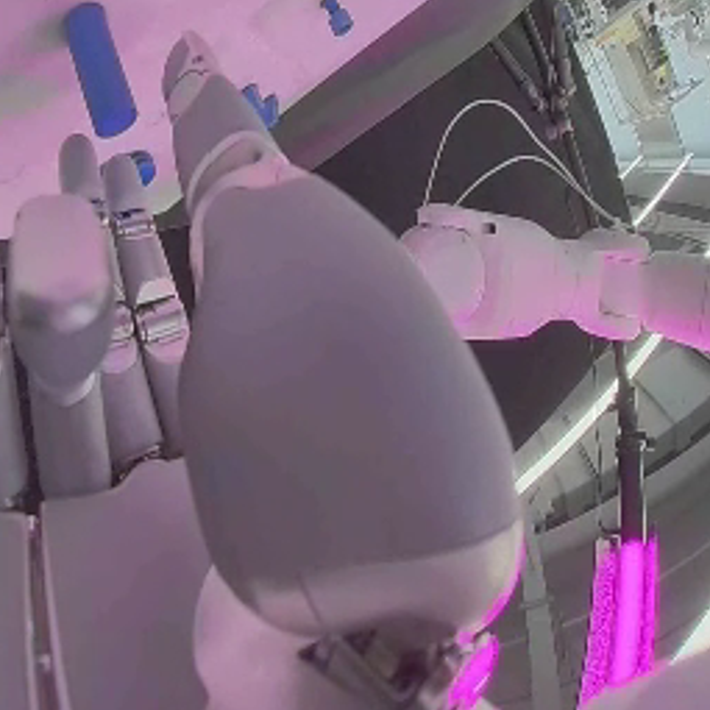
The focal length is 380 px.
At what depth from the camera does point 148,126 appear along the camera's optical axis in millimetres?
198

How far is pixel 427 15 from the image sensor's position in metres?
0.31

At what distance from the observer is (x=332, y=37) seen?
23.2 cm

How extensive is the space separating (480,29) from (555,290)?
0.32 m

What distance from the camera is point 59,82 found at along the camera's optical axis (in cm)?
10.8

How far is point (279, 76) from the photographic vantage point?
0.791 feet

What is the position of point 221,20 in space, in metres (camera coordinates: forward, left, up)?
(0.148, 0.061, 0.134)

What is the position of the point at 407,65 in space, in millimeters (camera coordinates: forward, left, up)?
(425, -84, 284)

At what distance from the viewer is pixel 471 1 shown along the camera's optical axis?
13.57 inches

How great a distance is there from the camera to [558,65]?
0.61m

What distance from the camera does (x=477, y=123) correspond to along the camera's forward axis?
682 mm

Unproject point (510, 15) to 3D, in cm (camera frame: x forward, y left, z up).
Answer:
(51.7, -29.9, 42.1)

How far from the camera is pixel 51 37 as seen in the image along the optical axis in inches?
3.34

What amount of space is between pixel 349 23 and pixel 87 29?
148 millimetres

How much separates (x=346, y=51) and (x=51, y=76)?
23.7 cm
